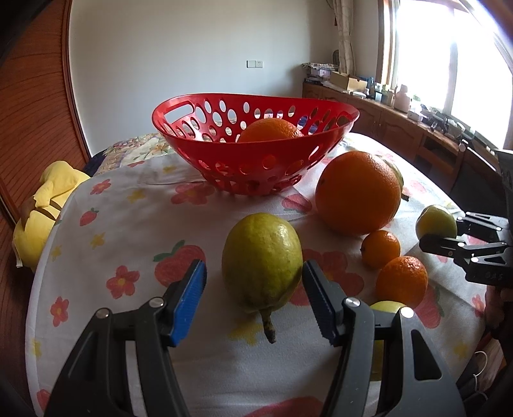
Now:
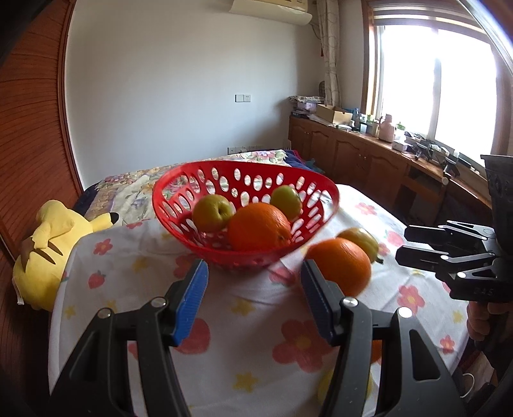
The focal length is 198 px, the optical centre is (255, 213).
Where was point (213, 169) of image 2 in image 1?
[221, 102]
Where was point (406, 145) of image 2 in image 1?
[421, 116]
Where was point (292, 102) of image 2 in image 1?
[305, 68]
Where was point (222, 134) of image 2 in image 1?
hidden
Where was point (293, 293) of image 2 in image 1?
[309, 220]
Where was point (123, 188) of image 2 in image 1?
[131, 150]
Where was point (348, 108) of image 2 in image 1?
[363, 76]
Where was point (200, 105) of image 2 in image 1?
[210, 70]
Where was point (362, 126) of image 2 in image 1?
[377, 94]
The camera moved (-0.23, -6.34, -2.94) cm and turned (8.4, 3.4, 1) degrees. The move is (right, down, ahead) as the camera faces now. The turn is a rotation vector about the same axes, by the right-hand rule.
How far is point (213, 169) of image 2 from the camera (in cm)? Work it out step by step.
In image 1: (221, 102)
Lens distortion: too large to triangulate
Depth by eye ≈ 34.4 cm
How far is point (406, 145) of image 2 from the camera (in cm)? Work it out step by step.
In image 1: (421, 116)
Lens distortion: too large to triangulate
Depth by eye ≈ 107.3 cm
